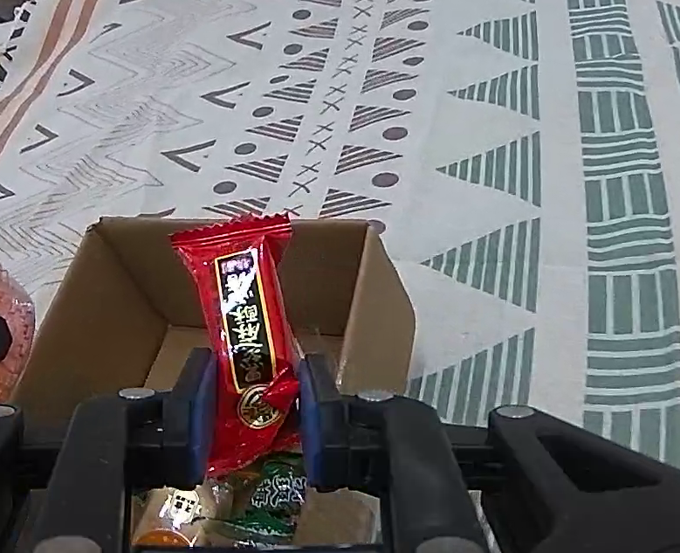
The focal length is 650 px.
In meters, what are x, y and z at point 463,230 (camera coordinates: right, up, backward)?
(0.076, 0.027, -0.394)

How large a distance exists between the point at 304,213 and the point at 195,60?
25.7 cm

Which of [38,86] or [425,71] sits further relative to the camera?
[38,86]

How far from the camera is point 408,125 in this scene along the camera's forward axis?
1.531ft

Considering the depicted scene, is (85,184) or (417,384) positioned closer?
(417,384)

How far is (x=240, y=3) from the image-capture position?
636 millimetres

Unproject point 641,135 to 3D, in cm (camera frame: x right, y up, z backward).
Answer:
(21.0, 9.1, -40.8)

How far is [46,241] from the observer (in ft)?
1.546

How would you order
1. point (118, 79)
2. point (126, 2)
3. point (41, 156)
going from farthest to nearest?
point (126, 2) > point (118, 79) > point (41, 156)

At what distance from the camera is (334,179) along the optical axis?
447 millimetres

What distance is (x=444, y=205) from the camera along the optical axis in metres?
0.410

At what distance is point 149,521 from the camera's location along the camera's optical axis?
11.16 inches

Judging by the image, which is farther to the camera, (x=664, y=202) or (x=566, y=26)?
(x=566, y=26)

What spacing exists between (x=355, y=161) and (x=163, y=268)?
0.578ft

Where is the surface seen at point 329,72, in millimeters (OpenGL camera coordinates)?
(-7, 174, -540)

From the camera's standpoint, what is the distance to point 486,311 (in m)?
0.356

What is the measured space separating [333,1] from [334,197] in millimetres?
269

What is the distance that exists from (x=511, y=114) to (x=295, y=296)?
0.751 ft

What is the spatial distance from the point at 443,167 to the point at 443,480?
37.6 cm

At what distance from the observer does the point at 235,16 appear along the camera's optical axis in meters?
0.624

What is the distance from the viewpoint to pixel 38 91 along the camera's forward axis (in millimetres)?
635

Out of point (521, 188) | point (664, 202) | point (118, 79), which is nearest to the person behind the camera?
point (664, 202)
